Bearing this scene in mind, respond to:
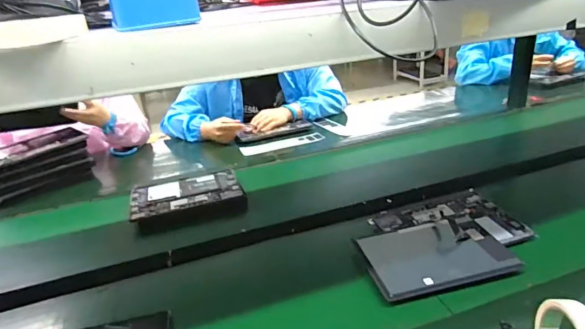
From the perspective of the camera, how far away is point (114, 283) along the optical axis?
0.743m

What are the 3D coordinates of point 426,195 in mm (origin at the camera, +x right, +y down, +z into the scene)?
(304, 70, 925)

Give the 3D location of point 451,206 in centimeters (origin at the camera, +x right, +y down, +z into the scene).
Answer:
(33.7, 8.8, 86.8)

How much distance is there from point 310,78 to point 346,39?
3.818ft

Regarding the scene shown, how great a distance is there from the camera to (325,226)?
0.851 meters

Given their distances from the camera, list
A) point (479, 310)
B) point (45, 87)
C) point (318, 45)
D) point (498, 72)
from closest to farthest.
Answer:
point (45, 87)
point (318, 45)
point (479, 310)
point (498, 72)

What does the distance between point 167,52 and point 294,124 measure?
1.060 metres

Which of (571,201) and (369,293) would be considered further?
(571,201)

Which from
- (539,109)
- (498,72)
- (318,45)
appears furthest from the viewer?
(498,72)

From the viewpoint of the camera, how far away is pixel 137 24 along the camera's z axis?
1.104 feet

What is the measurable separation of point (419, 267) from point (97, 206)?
0.879m

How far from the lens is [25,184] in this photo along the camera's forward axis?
3.521 feet

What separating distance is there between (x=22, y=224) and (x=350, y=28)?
3.441 feet

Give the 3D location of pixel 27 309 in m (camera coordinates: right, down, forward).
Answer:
(-0.456, 0.248, 0.703)

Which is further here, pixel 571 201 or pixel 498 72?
pixel 498 72

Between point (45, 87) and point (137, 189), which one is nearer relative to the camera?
point (45, 87)

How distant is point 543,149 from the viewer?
1452 mm

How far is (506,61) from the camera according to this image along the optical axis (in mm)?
1655

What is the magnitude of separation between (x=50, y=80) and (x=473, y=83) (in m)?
1.818

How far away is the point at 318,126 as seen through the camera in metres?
1.395

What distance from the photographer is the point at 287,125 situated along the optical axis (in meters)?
1.377

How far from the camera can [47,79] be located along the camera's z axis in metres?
0.323

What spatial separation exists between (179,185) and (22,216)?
43.1cm
